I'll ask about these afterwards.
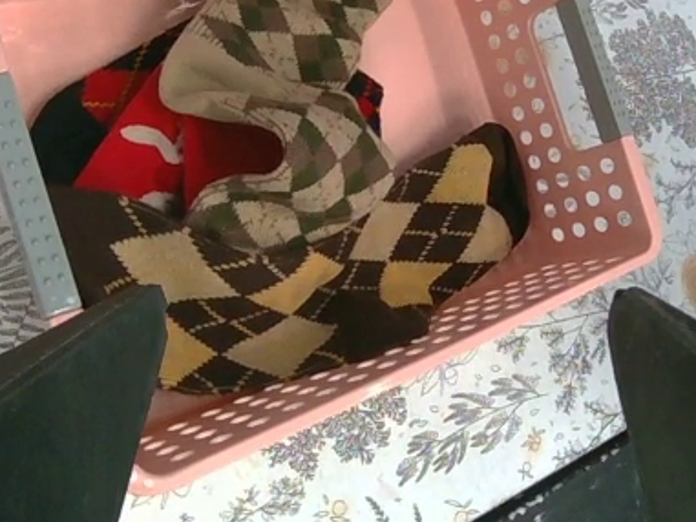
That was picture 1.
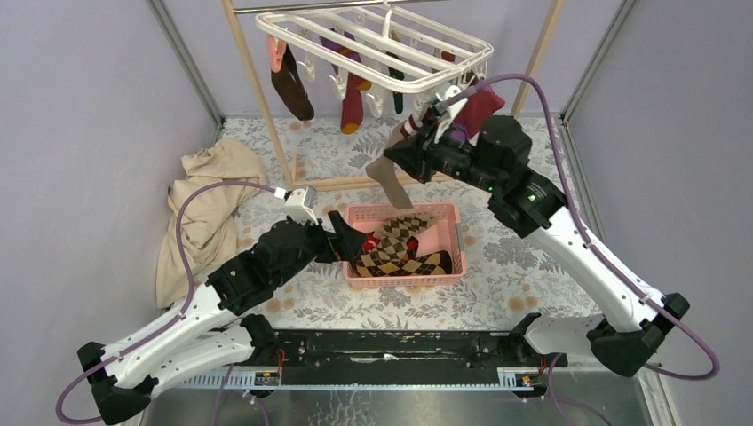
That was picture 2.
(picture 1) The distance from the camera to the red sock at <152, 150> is 33.2 centimetres.
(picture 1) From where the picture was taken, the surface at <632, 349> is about 13.6 centimetres away.
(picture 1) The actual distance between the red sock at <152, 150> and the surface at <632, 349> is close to 24.4 centimetres.
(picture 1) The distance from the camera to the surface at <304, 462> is 37.8 centimetres.
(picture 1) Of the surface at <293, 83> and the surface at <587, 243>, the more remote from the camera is the surface at <587, 243>.
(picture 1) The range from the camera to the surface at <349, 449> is 39.0 centimetres.
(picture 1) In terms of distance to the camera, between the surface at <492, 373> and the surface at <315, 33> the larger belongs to the surface at <492, 373>.
